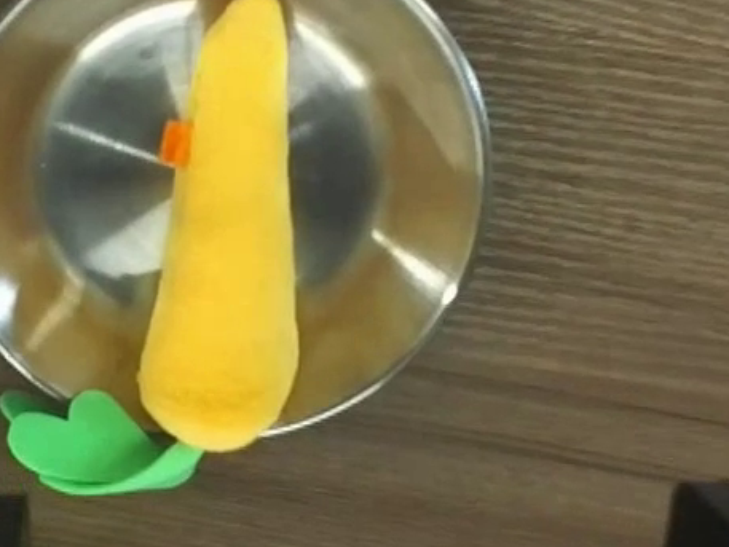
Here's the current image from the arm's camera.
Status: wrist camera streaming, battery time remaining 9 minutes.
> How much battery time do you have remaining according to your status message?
I have 9 minutes of battery time remaining.
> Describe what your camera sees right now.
A shiny round metal dish sits on a brown wood-grain surface, with a soft, tapered toy resembling a carrot lying across it. The toy's leafy end sticks out past the rim, and dark shapes show at the bottom corners of the view.
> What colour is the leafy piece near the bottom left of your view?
The leafy piece is bright green.
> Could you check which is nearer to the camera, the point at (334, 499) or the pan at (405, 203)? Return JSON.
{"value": "pan at (405, 203)"}
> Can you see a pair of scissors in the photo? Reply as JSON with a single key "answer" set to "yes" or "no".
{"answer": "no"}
